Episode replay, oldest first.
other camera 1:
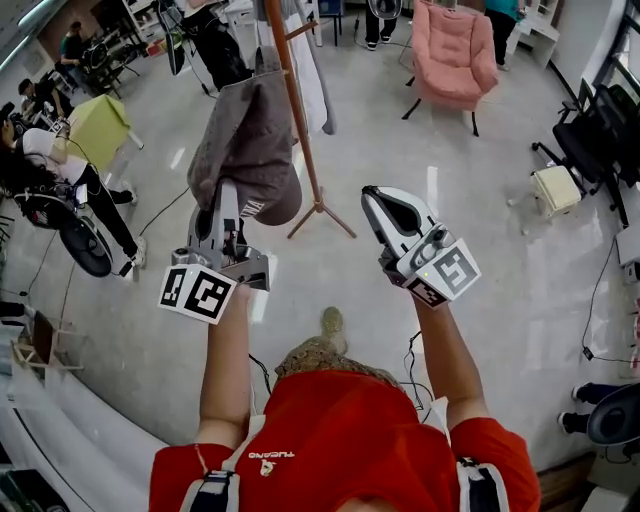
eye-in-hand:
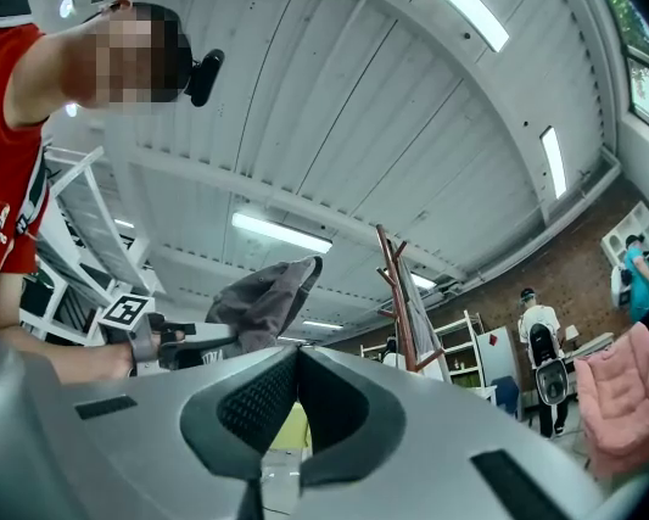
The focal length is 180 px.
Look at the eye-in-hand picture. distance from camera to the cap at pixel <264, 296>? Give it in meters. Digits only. 0.23
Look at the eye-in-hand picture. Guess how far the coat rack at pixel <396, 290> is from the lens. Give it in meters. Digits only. 0.63
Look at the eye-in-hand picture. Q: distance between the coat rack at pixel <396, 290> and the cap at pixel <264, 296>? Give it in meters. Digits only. 0.52
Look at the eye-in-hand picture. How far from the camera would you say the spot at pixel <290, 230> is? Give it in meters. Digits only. 1.92
